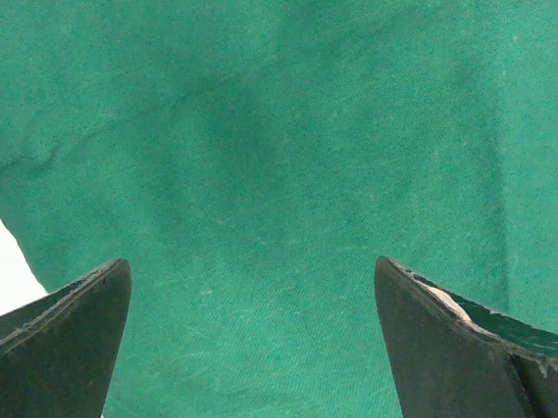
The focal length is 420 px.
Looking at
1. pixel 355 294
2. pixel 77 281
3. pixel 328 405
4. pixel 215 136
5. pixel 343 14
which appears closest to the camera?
pixel 77 281

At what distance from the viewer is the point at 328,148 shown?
0.700 feet

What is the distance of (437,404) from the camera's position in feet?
0.325

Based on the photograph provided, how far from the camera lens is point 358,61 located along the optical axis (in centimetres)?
20.0

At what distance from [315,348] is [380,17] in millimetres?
178

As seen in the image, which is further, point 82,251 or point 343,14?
point 82,251

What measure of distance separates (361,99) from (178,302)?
15.1 centimetres

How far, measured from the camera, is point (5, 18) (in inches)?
8.06

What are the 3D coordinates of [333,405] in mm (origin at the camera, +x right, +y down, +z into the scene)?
(33, 120, 258)

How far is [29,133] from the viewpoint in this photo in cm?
22.2

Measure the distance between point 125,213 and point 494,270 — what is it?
20.1 cm

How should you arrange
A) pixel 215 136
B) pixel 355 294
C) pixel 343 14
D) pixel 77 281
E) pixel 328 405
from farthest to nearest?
1. pixel 328 405
2. pixel 355 294
3. pixel 215 136
4. pixel 343 14
5. pixel 77 281

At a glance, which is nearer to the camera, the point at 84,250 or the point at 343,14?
the point at 343,14

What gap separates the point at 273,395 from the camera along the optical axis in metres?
0.259

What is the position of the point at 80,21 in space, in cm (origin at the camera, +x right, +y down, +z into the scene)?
(-9.8, -9.3, 20.4)

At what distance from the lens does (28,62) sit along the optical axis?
0.211 metres

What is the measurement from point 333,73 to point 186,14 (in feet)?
0.247

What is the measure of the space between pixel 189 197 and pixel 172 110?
46 millimetres

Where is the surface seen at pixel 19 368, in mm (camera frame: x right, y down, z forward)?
(-49, 30, 76)

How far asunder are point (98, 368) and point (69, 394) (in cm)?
1.8

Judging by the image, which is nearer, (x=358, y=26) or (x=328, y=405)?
(x=358, y=26)

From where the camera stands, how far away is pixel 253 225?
0.228 metres

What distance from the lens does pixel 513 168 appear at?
0.211m
